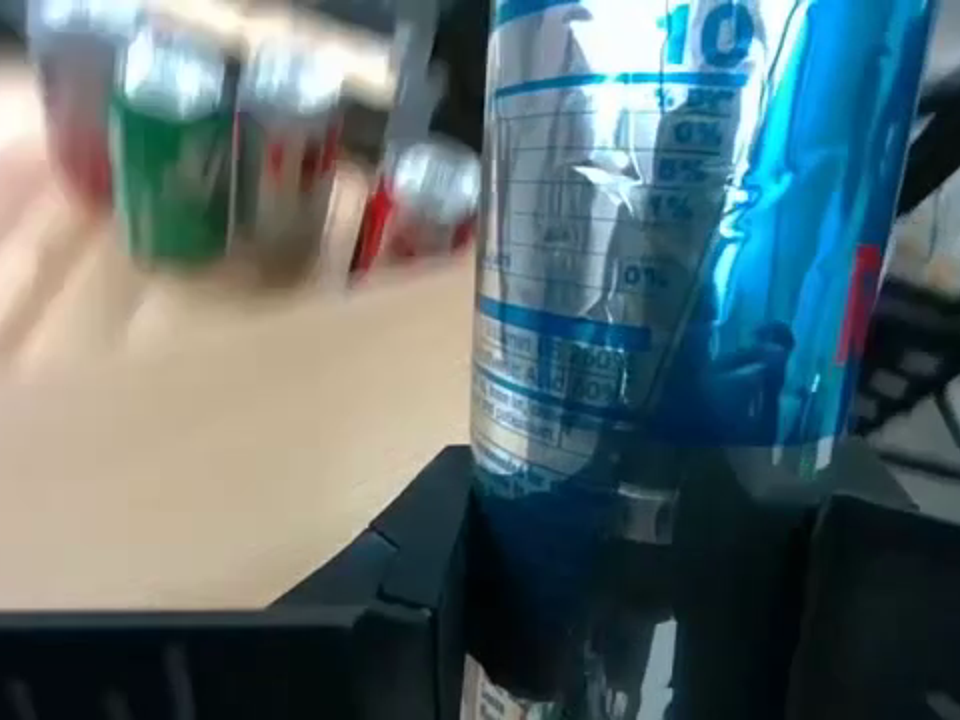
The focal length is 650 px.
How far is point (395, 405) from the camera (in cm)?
24.0
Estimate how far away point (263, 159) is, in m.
0.384
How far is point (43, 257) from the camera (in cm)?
39.2
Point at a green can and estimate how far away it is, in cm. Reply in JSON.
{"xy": [171, 103], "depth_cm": 33.1}
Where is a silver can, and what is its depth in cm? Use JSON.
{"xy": [291, 81], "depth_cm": 37.1}
